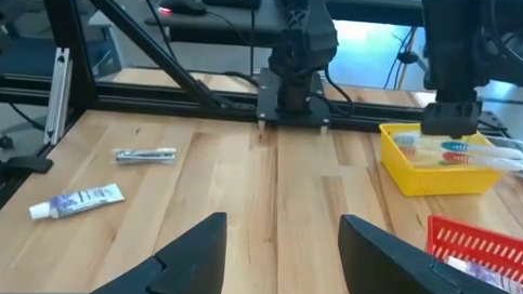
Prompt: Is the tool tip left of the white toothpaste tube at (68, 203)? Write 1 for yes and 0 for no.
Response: 0

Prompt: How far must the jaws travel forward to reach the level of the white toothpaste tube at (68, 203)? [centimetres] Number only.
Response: 27.1

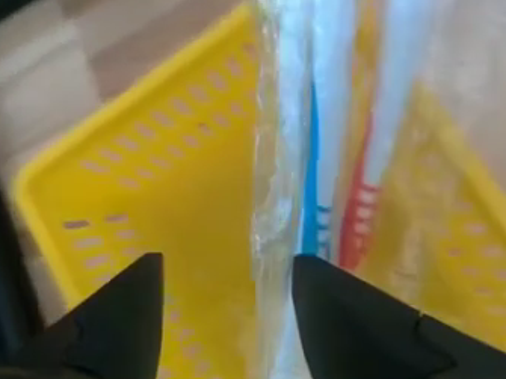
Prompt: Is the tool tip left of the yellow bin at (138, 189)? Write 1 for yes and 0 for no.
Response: 0

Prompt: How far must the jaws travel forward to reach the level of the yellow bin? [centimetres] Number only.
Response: 7.4

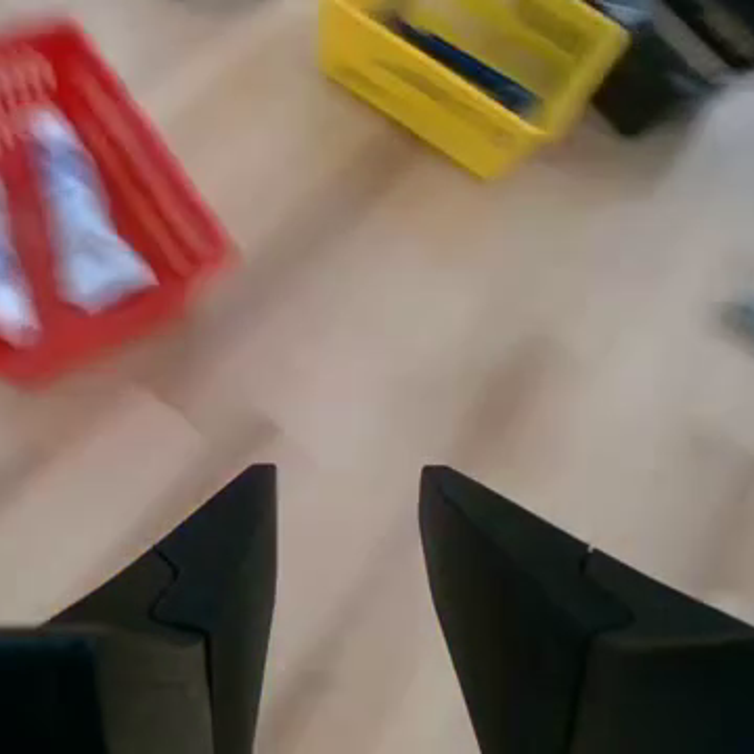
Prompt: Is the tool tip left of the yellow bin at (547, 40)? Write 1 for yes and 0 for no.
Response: 1

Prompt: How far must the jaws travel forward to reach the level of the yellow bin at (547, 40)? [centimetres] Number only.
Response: 35.7

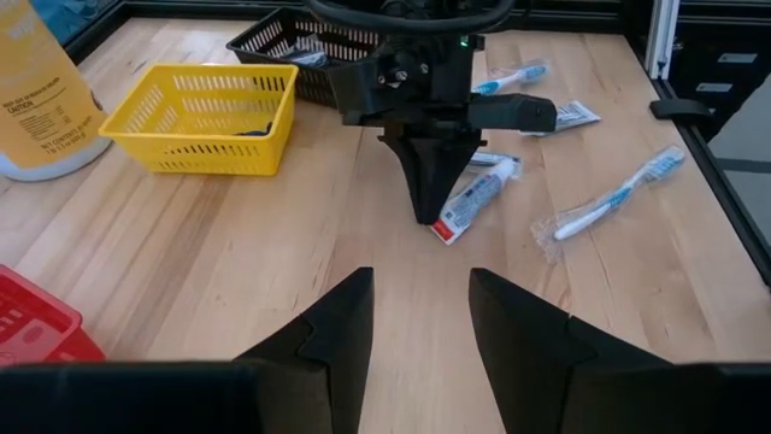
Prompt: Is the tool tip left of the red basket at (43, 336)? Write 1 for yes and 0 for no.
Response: 0

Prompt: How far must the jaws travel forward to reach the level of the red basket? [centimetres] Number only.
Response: 12.8

